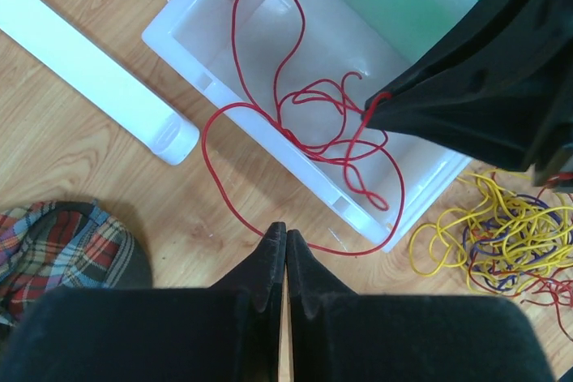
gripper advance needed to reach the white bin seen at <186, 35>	9.0 cm
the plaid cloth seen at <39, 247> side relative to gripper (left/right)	left
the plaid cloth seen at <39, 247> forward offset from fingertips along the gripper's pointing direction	3.0 cm
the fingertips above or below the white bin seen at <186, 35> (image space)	below
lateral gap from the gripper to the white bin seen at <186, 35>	left: 5.2 cm
